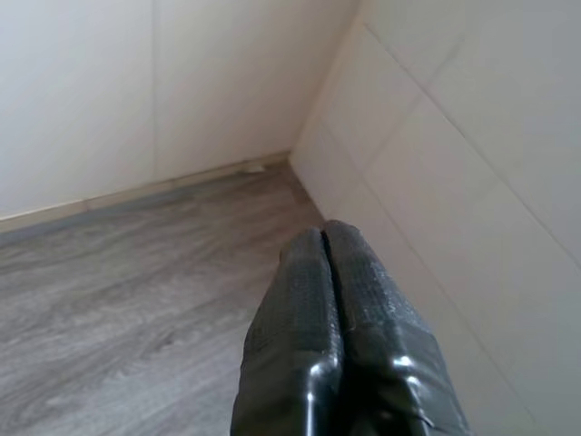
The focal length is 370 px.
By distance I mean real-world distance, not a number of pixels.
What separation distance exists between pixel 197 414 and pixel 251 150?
0.586 m

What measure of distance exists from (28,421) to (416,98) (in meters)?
0.840

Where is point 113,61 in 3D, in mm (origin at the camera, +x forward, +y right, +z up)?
(534, -260, 227)

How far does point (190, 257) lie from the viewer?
0.826m

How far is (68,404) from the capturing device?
24.05 inches

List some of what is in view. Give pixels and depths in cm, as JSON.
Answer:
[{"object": "tiled wall", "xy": [472, 181], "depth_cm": 59.3}]

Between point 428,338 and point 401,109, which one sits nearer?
point 428,338

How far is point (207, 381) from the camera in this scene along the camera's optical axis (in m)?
0.687

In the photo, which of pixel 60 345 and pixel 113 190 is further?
pixel 113 190

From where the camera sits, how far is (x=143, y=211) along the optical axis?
2.773 ft

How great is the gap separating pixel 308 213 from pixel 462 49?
527 millimetres

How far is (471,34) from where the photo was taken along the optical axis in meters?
0.536

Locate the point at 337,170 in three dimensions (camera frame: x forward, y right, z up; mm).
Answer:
(877, 113, 107)

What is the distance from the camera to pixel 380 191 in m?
0.783

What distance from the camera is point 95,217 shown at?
0.810m

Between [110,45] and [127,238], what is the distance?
42.8cm

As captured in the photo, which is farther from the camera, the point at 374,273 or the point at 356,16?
the point at 356,16

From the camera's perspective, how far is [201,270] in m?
0.819
